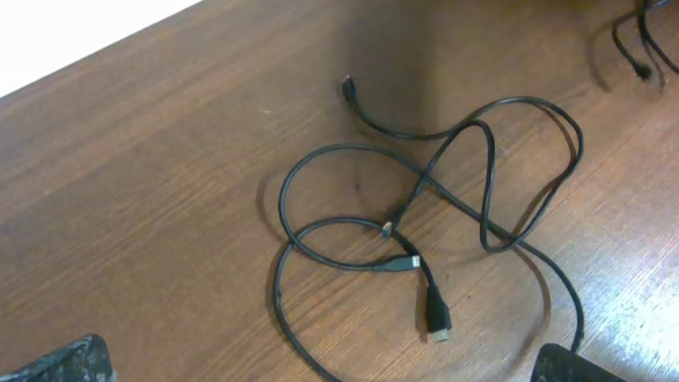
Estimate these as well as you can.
1. camera distance: the surface at (518,107) less than the surface at (194,210)? (yes/no)
No
2. Which sits closer to the camera, the surface at (76,71) or the surface at (563,304), in this frame?
The surface at (563,304)
3. Would the surface at (159,46) be farther from the viewpoint than the surface at (305,198)? (yes/no)
Yes
4. distance camera the surface at (534,3)
A rough figure will do. Say it as you would aloud.
Sixty-four centimetres
